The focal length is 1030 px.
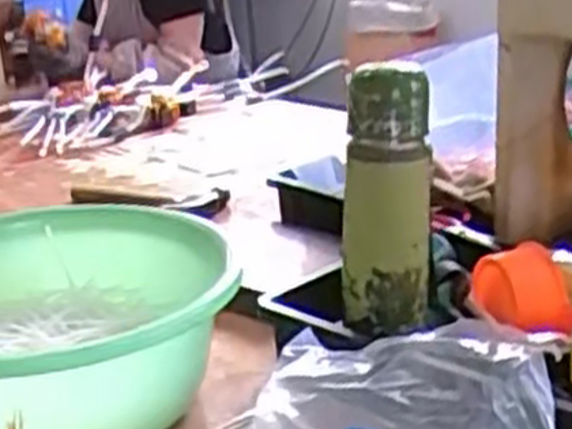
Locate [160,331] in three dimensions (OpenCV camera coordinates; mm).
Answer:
(-84, 78, 681)

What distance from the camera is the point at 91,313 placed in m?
0.85

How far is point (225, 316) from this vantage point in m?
0.94

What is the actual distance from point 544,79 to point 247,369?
0.39 metres

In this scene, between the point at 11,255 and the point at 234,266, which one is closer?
the point at 234,266

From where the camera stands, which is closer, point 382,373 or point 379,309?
point 382,373

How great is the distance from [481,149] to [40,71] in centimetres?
94.2

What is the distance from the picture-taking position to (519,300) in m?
0.89

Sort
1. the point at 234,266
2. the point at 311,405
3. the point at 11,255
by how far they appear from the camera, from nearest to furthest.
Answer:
the point at 311,405 < the point at 234,266 < the point at 11,255

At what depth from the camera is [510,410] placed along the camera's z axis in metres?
0.66

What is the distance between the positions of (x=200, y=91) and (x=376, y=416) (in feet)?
4.18

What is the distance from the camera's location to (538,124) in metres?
1.02

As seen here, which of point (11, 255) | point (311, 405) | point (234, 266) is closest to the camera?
point (311, 405)

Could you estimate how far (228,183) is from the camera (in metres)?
1.32

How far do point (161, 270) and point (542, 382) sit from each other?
1.154 ft

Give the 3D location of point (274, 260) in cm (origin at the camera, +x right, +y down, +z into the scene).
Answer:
(-1.3, 5.0, 109.8)

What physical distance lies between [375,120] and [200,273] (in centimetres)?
20.4

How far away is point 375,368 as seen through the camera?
0.72 m

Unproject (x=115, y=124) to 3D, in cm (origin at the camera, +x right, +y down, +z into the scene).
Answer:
(-27.1, -14.2, 162.2)

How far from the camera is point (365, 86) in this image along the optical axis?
77.3 cm

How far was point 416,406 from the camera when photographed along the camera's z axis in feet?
2.22
